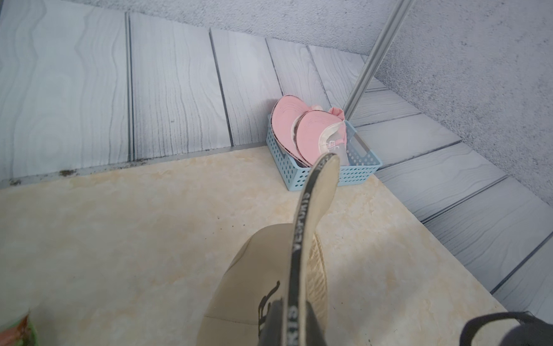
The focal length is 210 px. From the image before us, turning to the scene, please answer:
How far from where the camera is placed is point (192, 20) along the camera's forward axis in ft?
1.255

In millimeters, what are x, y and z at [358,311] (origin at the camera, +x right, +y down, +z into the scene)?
(152, 239, 367)

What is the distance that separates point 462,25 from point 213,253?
736mm

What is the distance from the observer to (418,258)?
49.1 centimetres

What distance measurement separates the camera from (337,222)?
495 millimetres

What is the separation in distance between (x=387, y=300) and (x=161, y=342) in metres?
0.395

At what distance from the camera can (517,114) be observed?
456mm

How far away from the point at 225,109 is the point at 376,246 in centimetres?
46.3

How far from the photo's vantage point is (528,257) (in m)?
0.458

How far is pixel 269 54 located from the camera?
49.0cm

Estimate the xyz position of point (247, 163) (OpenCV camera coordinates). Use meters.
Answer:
(-0.071, -0.019, 0.540)

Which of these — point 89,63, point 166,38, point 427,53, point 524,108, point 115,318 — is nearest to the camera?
point 115,318

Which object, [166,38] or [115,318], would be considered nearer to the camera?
[115,318]

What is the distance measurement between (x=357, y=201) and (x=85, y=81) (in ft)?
1.957

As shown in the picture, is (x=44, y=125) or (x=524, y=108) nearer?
(x=44, y=125)

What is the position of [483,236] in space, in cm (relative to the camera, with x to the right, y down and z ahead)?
(53.7, 15.2, 51.5)

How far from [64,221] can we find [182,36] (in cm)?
33.6

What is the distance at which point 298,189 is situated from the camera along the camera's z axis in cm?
52.8

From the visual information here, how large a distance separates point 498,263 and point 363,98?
0.566 metres

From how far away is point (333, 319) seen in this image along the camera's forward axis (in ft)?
1.138

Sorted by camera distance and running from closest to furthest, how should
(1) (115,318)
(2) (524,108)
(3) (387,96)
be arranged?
(1) (115,318) → (2) (524,108) → (3) (387,96)

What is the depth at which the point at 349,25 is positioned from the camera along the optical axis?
0.552m
